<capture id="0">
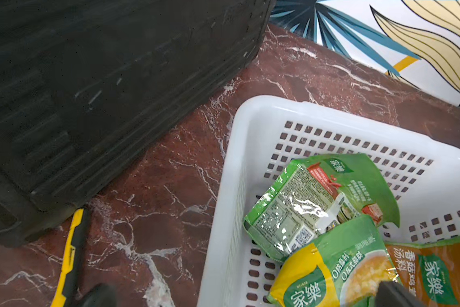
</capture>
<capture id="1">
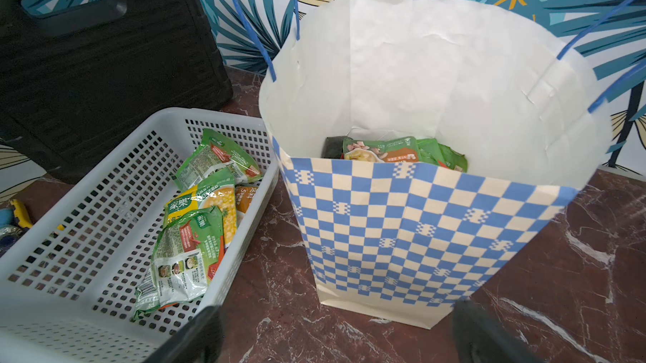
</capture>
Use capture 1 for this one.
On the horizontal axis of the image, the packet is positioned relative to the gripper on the left.
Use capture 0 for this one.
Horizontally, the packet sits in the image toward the right.
